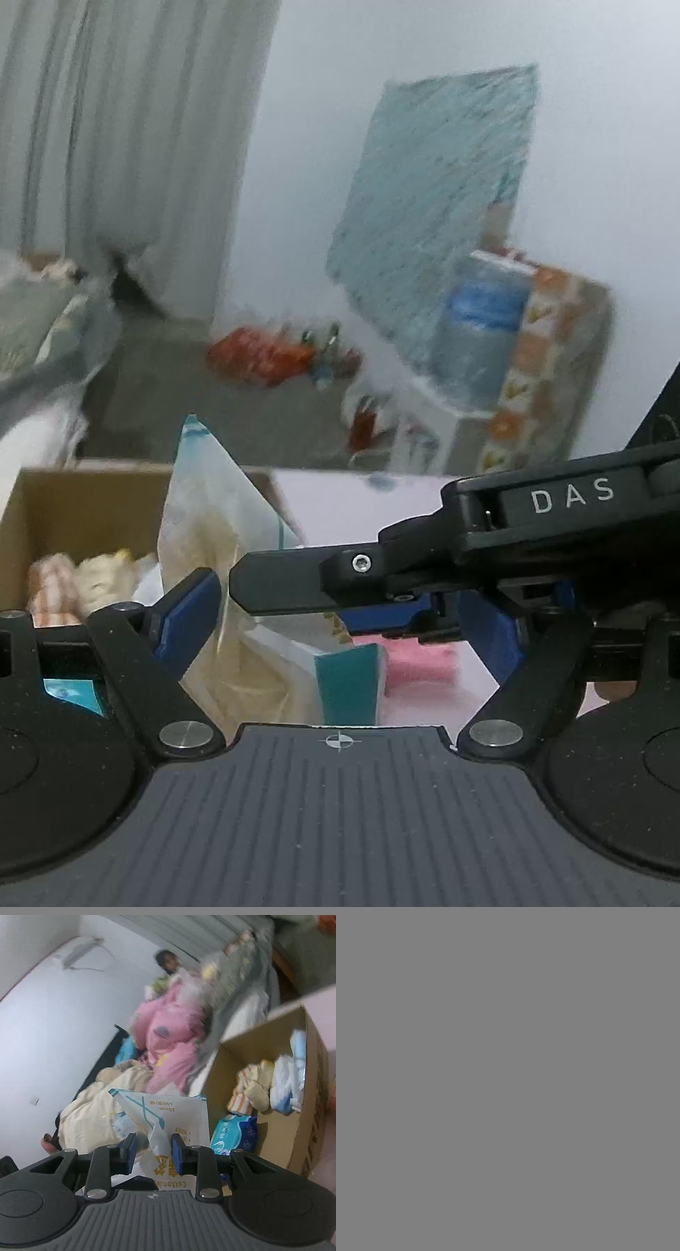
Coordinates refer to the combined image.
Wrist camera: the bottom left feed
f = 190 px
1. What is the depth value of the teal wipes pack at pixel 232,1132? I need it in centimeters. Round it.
31
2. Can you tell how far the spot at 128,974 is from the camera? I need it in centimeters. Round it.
259
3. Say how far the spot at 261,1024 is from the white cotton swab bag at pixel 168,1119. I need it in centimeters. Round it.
26
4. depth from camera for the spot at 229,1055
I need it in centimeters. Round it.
40
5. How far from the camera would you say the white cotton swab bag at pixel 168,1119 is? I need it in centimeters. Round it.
14
